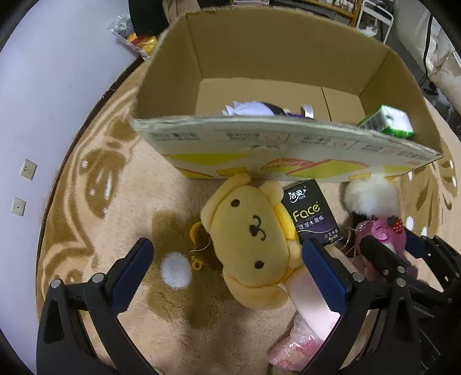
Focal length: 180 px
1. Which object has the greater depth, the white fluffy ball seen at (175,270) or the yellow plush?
the white fluffy ball
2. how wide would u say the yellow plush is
6 cm
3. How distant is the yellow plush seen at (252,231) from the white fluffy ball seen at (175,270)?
9 cm
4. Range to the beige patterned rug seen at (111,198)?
19 cm
